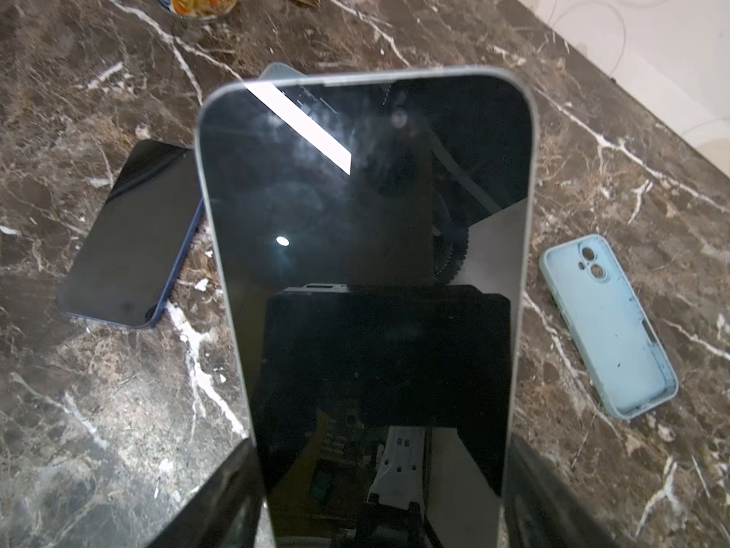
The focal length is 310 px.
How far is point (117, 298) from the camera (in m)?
0.231
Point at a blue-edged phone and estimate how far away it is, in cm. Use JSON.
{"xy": [128, 234], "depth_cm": 24.6}
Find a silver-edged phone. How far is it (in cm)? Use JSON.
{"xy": [362, 216], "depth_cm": 7.0}
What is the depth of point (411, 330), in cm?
7.4
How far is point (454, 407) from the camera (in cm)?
7.8
